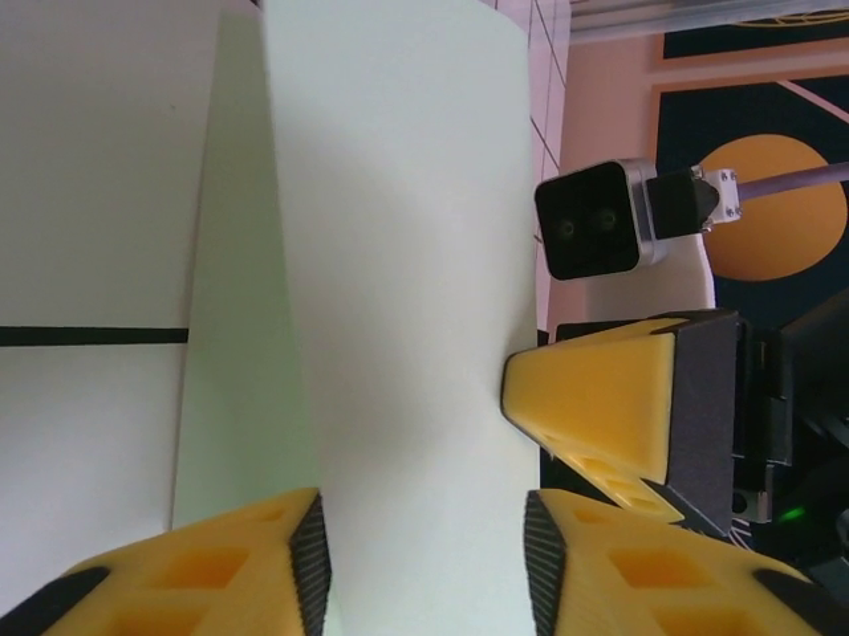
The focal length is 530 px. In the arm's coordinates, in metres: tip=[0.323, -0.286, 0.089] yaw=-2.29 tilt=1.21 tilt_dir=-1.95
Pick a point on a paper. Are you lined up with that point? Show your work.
Paper: pixel (390, 416)
Spot straight below the gripper: (117, 447)
Offset right in the picture: about 0.014 m
Offset up in the picture: about 0.011 m
Picture right, in the arm's axes = (cos(yaw), sin(yaw)) = (cos(-2.29), sin(-2.29)) = (-0.659, -0.752)
Picture up, in the arm's axes = (-sin(yaw), cos(yaw)) = (0.752, -0.659)
Move = offset right * picture right + offset up * picture up = 0.014 * (-0.659, -0.752) + 0.011 * (0.752, -0.659) = (-0.001, -0.018) m
Target = tip + move = (0.323, -0.286) + (-0.001, -0.018) = (0.322, -0.304) m
Length of the move = sqrt((-0.001)^2 + (-0.018)^2) = 0.018 m
Lined up (within 0.02 m)? 0.018 < 0.02, so yes
